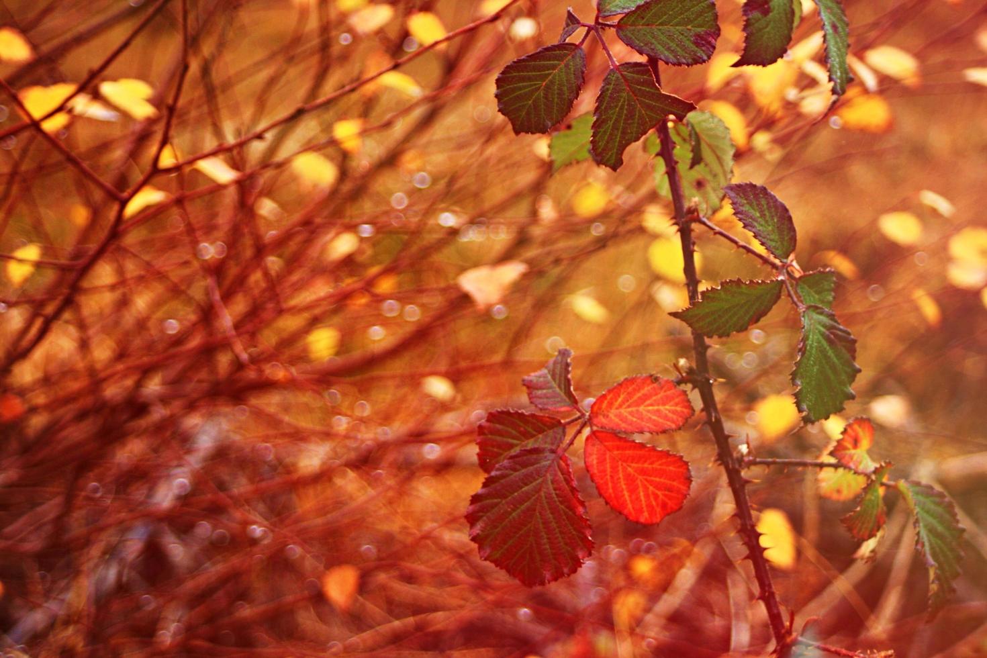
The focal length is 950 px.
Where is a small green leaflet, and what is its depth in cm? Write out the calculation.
Position in the image: (934, 538)
Opposite edges: (923, 483), (945, 603)
Span in pixels = √((945 − 923)² + (603 − 483)²) = 122 px
Real span ≈ 4.9 cm
Distance from the camera = focal length × real span ÷ span in pixels = 950 × 4.9 ÷ 122 = 38.2 cm
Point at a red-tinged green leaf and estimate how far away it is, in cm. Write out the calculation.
Position in the image: (531, 517)
Opposite edges: (516, 452), (546, 582)
Span in pixels = √((546 − 516)² + (582 − 452)²) = 133 px
Real span ≈ 4.9 cm
Distance from the camera = focal length × real span ÷ span in pixels = 950 × 4.9 ÷ 133 = 35.0 cm
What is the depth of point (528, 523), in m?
0.347
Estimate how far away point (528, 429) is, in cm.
36.3
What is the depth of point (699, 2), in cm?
34.1
